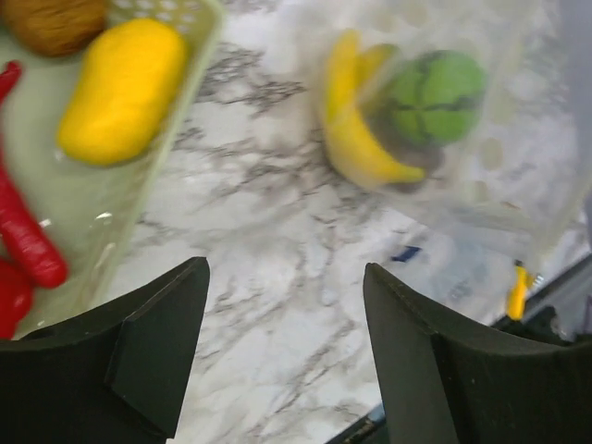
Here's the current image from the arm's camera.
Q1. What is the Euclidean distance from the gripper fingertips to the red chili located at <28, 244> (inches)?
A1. 7.7 inches

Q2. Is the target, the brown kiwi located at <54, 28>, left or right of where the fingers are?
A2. left

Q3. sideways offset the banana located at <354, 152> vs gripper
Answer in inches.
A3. right: 2.2 inches

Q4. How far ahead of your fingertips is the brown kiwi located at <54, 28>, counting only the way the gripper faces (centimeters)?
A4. 16.9 centimeters

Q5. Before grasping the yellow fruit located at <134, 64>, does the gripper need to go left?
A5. yes

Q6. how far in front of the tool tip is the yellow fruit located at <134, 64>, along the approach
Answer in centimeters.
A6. 16.1 centimeters

